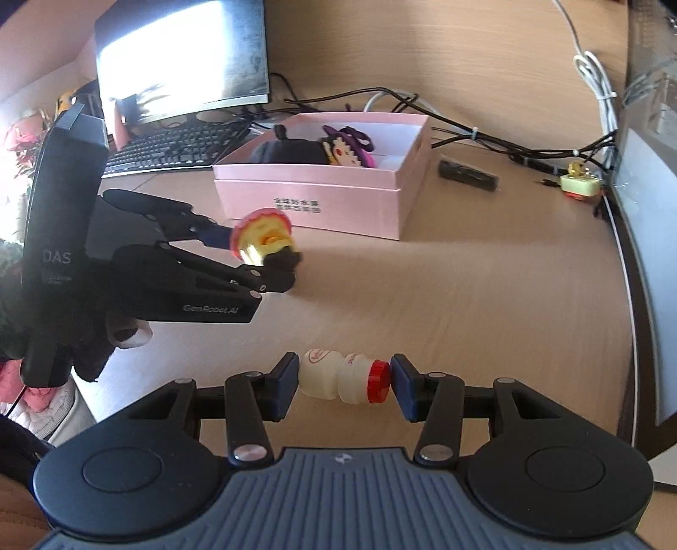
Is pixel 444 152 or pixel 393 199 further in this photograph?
pixel 444 152

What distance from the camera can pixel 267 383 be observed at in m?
0.099

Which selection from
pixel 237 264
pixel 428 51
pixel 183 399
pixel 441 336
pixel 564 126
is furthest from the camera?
pixel 428 51

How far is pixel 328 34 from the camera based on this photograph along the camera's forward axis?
40.6cm

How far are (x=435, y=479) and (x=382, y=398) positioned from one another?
0.081 m

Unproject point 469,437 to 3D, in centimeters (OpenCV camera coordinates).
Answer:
(6.3, 7.5, 13.9)

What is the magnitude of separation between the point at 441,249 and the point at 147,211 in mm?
235

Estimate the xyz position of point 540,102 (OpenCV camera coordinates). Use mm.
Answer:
(268, -255, 315)

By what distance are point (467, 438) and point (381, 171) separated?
19.2 cm

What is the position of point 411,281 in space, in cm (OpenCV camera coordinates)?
(5.0, -0.6, 23.7)

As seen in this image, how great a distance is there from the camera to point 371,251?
267mm

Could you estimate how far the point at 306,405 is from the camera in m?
0.175

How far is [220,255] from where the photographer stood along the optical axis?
0.939 ft

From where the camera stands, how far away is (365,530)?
0.122 ft

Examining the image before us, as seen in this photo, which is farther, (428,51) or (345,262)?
(428,51)

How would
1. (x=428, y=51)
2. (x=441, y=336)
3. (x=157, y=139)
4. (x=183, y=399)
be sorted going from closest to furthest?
(x=183, y=399)
(x=441, y=336)
(x=428, y=51)
(x=157, y=139)

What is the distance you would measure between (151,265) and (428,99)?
0.450 meters

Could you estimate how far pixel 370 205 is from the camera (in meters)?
0.255

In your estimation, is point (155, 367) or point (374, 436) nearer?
point (374, 436)

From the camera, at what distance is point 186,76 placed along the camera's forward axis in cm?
45.1

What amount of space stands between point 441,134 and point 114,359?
50.4 cm

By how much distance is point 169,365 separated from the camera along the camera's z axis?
0.203m

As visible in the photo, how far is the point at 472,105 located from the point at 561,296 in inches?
12.74
